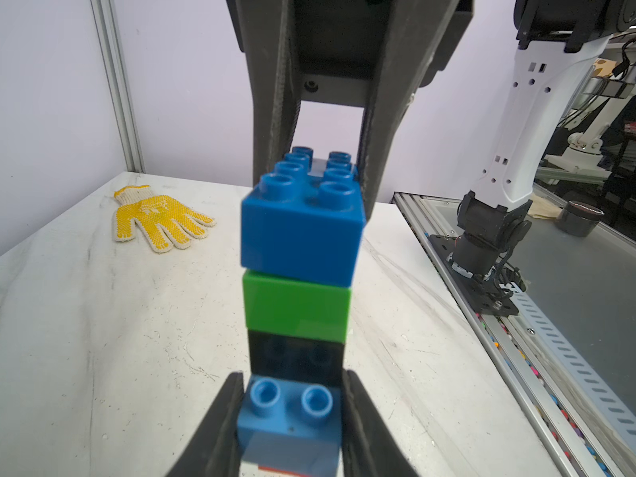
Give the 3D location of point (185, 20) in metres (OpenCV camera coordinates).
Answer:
(-0.294, -0.453, 0.563)

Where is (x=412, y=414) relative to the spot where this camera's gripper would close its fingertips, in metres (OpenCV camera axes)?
(0.109, 0.129, 0.206)

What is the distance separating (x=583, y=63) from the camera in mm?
307

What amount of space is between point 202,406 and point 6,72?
0.540 metres

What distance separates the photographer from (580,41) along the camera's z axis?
293mm

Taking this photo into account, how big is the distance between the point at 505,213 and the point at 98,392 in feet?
1.801

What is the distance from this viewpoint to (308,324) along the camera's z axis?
0.079 m

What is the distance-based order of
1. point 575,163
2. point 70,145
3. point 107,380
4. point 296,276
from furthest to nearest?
point 575,163 > point 70,145 > point 107,380 > point 296,276

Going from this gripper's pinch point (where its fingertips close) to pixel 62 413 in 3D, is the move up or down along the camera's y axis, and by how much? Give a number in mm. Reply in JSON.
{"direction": "down", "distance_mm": 105}

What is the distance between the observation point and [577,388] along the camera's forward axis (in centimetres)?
37.2

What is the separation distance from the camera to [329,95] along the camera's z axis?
148 millimetres

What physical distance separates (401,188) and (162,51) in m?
0.699

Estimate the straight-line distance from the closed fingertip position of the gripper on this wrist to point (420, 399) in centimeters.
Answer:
28.0

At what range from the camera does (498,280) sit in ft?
1.669

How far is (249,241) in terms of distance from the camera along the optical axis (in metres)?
0.068

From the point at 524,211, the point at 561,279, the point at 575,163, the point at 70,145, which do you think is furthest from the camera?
the point at 575,163

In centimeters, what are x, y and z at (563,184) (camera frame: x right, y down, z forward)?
(102.5, -21.5, 121.5)

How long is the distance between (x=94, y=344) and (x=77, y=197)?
393 mm

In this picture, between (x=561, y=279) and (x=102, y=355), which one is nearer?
(x=102, y=355)

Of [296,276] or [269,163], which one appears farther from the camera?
[269,163]

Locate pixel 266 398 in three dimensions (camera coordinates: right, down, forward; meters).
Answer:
(-0.016, 0.045, 0.079)

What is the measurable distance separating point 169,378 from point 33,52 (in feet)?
1.806

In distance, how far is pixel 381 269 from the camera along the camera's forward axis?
1.643 ft

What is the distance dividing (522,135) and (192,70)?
2.175 feet

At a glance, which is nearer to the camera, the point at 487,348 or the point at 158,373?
the point at 158,373

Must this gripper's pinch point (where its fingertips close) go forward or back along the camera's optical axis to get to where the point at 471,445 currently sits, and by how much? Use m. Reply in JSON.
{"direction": "forward", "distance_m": 0.193}

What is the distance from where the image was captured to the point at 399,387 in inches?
12.72
